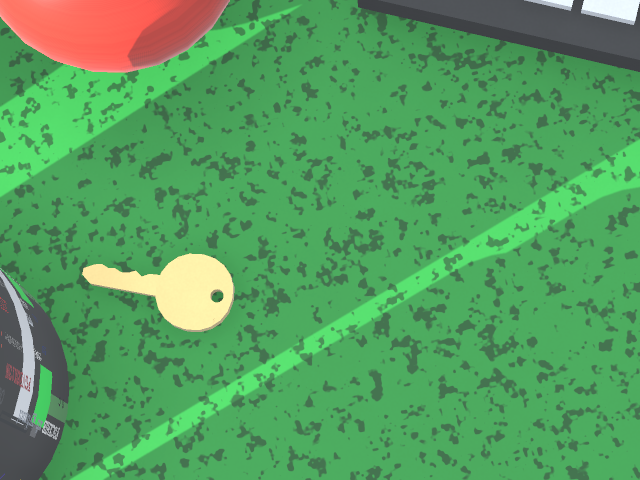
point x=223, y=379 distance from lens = 484 millimeters
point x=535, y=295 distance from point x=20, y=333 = 153 millimeters
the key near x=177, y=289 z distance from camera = 487 millimeters
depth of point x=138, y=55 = 467 millimeters
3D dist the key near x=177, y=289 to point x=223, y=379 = 30 millimeters
